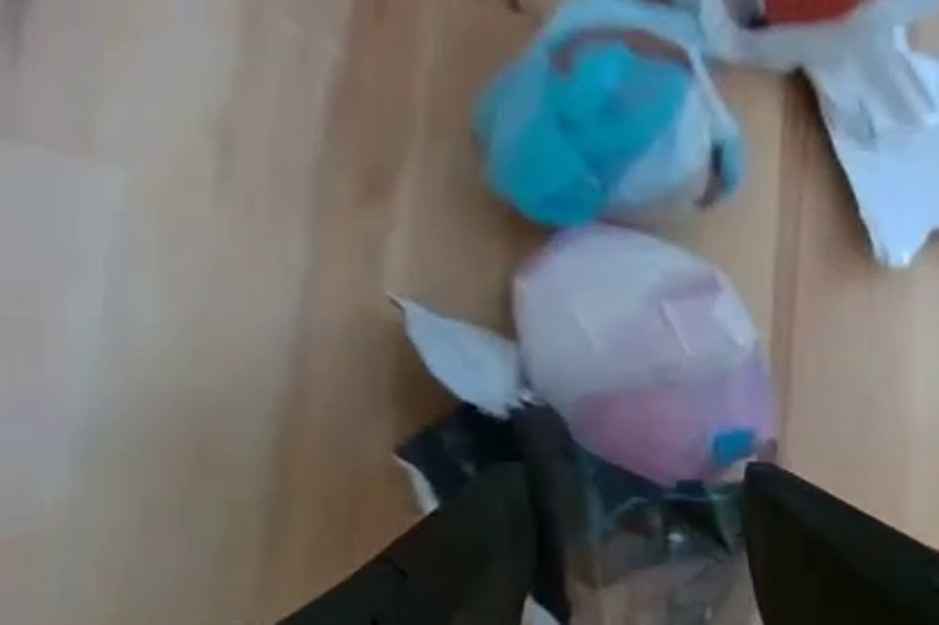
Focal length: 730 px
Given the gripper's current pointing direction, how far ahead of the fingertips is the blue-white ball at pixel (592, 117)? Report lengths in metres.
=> Estimated 0.036 m.
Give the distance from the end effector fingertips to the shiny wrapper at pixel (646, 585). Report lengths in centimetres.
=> roughly 1.5 cm
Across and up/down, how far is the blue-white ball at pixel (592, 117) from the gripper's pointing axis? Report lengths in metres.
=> It's 0.007 m to the left and 0.054 m up.
